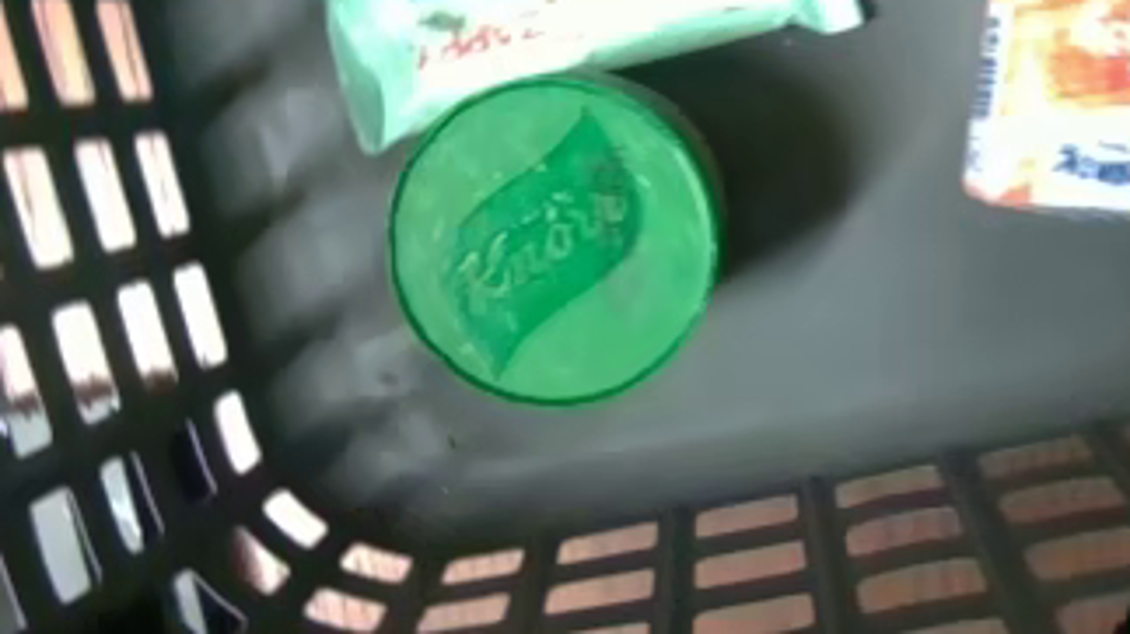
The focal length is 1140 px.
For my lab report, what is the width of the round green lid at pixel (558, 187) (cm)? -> The round green lid at pixel (558, 187): about 6.4cm.
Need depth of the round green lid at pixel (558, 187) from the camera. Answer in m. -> Roughly 0.223m from the viewpoint.
